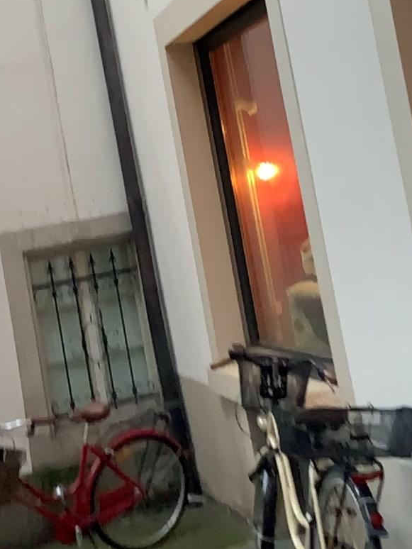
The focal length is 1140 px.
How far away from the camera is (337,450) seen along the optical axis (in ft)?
13.3

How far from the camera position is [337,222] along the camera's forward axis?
14.9 feet

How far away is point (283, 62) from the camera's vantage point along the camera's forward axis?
4.79 meters

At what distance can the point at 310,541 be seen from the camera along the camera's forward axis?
4.64m

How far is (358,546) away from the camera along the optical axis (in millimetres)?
4267
